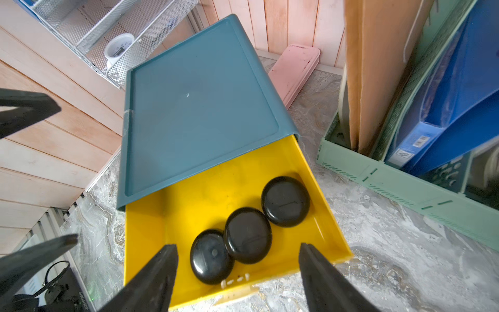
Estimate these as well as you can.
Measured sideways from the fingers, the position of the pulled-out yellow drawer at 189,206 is 6 cm left.
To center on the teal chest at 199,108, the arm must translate left.
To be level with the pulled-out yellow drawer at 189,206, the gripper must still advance 10 cm.
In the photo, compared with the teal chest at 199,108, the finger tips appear lower.
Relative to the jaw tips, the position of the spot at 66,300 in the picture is lower.
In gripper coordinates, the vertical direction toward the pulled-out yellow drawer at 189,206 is down.
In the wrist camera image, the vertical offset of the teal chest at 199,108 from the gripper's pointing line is 4 cm up.
